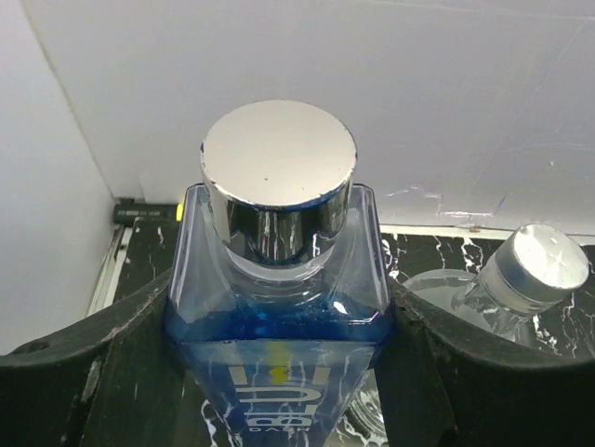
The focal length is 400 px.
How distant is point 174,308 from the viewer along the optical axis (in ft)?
0.344

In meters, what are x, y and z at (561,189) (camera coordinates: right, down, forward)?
(0.289, -0.037, 0.444)

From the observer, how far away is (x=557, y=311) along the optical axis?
421 millimetres

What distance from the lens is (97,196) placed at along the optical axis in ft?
1.378

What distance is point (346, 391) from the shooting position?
13.0 cm

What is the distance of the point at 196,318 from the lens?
10.1 centimetres

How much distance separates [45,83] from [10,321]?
7.33 inches

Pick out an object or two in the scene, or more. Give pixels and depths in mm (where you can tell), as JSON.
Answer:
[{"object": "clear bottle", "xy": [532, 270]}, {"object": "blue bottle", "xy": [277, 326], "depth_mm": 99}]

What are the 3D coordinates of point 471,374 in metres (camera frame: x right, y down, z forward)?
(0.028, 0.024, 0.065)

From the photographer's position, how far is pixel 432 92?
350 mm

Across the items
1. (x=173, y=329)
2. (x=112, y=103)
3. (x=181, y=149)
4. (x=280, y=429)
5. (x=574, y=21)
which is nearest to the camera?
(x=173, y=329)

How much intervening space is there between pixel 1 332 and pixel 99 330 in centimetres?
26.2

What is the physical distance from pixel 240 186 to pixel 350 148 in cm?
2.6

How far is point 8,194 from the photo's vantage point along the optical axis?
278 millimetres

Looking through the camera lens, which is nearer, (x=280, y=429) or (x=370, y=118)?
(x=280, y=429)

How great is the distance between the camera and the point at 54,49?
309 mm

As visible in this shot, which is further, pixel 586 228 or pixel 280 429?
pixel 586 228

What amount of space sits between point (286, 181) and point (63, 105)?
13.46 inches
